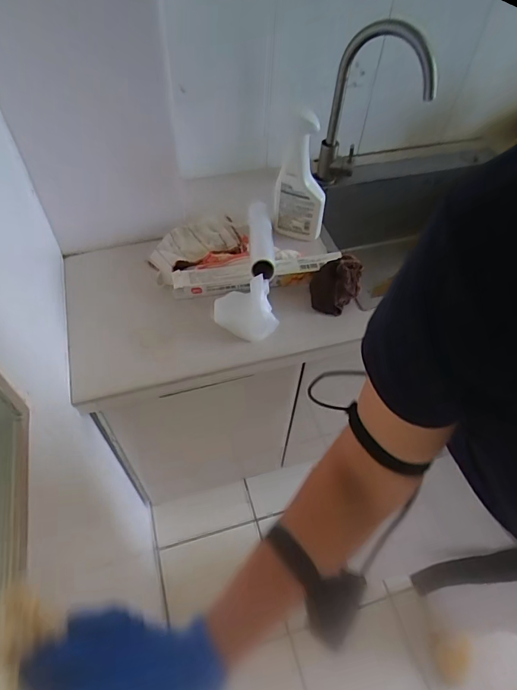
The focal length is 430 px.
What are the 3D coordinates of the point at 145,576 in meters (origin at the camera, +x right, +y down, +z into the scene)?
(-0.345, 0.704, 1.307)

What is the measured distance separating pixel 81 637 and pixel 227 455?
0.976 metres

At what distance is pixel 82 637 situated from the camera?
0.335 meters

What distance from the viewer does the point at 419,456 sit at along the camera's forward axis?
375 millimetres

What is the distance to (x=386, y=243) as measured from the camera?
1.212 metres

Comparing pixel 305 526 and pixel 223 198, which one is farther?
pixel 223 198

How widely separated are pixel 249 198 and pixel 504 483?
0.893 meters

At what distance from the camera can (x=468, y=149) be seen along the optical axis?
1.150 meters

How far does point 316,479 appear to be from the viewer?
16.26 inches

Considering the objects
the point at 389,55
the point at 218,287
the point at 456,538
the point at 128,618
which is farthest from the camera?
the point at 389,55

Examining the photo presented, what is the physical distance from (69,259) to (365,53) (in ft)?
2.489

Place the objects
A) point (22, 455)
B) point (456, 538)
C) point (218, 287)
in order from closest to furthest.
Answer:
point (22, 455) → point (456, 538) → point (218, 287)

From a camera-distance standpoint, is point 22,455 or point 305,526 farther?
point 22,455

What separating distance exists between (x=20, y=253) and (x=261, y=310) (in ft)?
1.578

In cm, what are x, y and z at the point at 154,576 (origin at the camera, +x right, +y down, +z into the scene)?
(-31.7, 70.7, 131.2)

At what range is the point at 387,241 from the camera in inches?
47.63

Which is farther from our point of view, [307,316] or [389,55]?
[389,55]

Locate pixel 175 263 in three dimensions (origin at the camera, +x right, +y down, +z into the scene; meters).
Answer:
(-0.158, -0.154, 0.814)

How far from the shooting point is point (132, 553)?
4.228 feet

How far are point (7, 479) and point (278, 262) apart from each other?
22.50 inches

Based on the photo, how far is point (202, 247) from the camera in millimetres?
850

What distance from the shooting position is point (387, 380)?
405mm

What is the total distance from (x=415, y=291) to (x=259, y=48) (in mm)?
735
